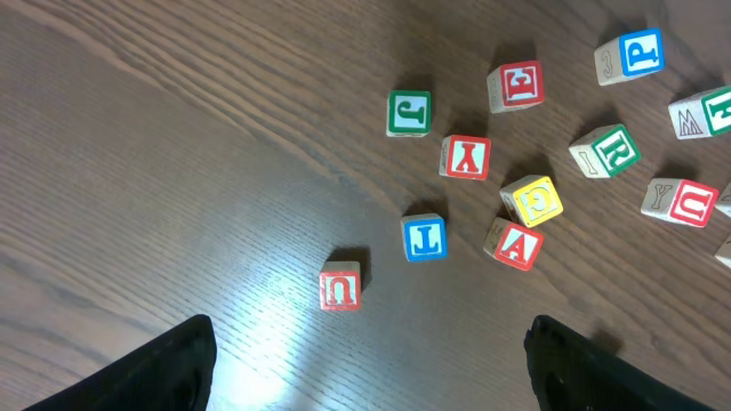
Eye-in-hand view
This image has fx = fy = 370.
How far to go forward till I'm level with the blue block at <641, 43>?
21.5 centimeters from the fingertips.
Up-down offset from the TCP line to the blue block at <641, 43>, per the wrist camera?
Move 6.1 centimeters up.
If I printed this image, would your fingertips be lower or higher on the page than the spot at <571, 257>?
The fingertips are lower in the image.
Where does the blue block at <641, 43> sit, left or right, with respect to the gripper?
The answer is right.
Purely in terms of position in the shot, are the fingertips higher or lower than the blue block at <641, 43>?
In the shot, the fingertips appear lower than the blue block at <641, 43>.
